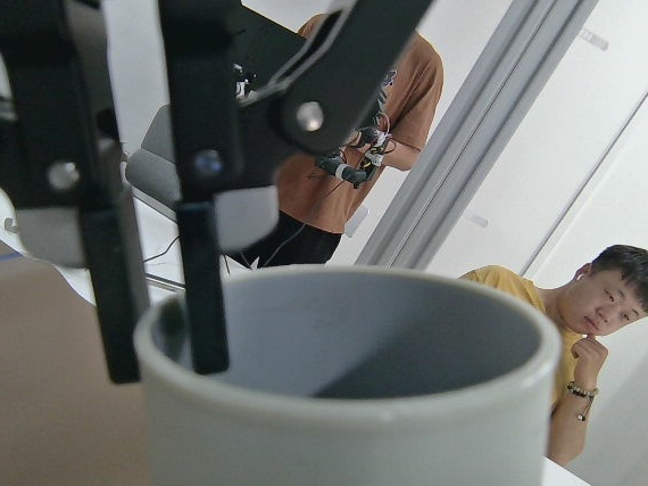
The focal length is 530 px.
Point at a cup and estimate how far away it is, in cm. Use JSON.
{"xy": [389, 388], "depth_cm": 15.8}
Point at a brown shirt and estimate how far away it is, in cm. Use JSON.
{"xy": [313, 196], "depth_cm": 158.1}
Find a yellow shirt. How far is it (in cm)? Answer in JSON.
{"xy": [523, 287], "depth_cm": 151.7}
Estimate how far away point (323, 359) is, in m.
0.163
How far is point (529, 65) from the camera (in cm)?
45.3
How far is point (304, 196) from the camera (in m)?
1.584
